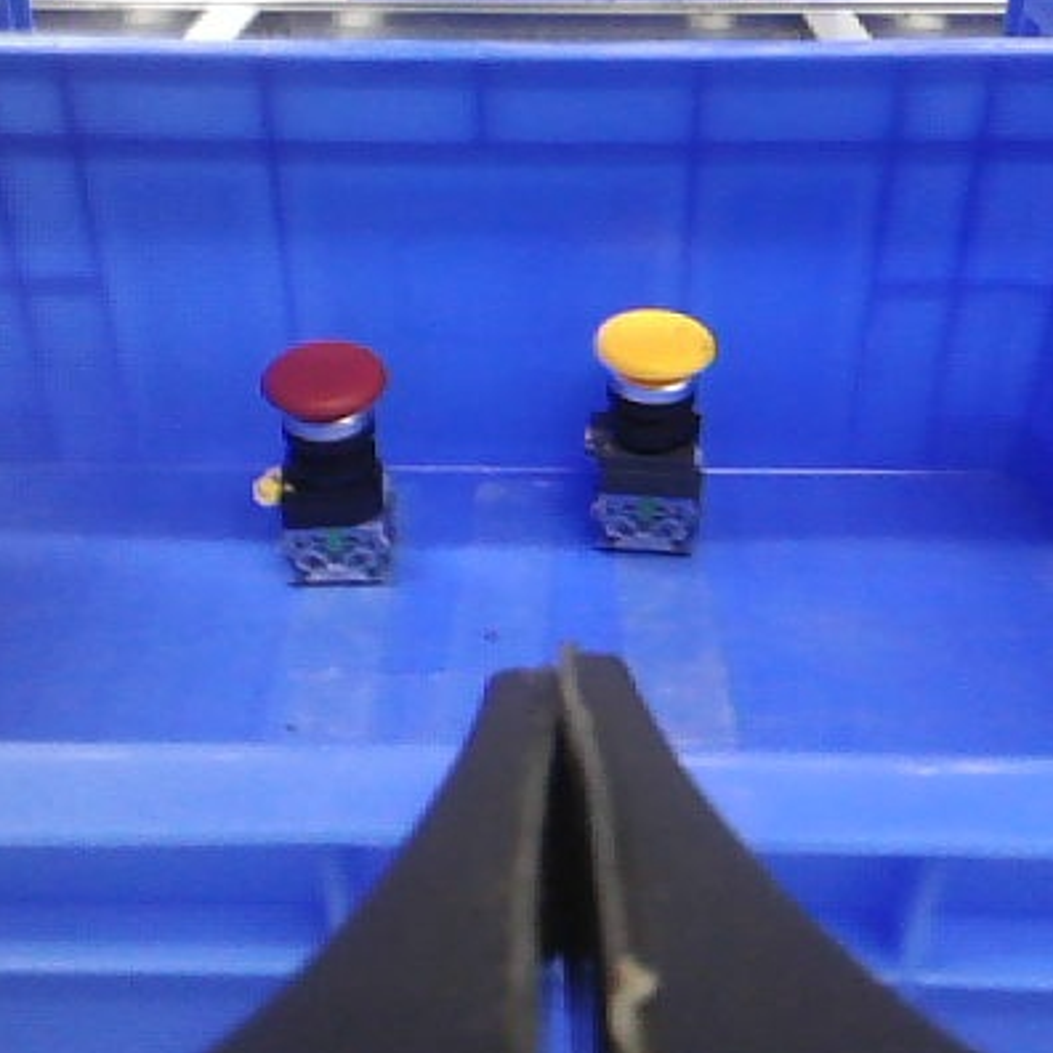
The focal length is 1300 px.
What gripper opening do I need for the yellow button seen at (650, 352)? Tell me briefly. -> I'd say 3.7 cm.
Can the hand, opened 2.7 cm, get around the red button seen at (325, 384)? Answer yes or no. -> No.
